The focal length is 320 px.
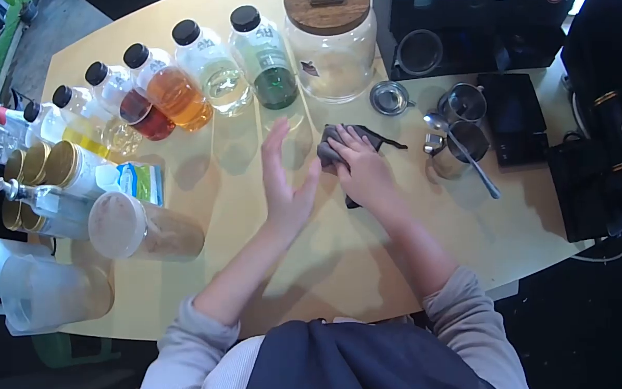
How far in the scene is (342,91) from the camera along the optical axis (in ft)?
1.865

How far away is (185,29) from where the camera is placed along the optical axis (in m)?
0.386

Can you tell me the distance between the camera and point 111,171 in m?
0.517

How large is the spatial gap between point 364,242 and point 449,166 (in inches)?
7.64

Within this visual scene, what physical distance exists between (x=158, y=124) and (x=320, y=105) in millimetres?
325

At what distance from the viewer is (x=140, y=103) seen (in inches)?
21.76

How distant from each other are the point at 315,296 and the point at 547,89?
0.632 metres

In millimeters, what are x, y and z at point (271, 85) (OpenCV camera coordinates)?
(-72, -202, 567)

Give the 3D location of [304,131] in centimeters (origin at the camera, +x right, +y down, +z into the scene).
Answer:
(-1.1, -11.5, 58.1)

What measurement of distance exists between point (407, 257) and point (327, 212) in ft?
0.520

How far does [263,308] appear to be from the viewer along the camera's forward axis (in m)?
0.529

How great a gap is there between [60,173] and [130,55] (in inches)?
9.78

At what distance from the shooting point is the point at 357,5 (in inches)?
15.10

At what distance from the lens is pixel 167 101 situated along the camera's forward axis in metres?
0.530

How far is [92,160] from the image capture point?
0.491 meters

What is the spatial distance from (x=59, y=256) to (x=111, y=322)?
22.8 centimetres

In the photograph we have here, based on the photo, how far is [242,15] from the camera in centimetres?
37.7

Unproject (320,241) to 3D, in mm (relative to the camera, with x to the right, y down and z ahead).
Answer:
(16, 80, 538)
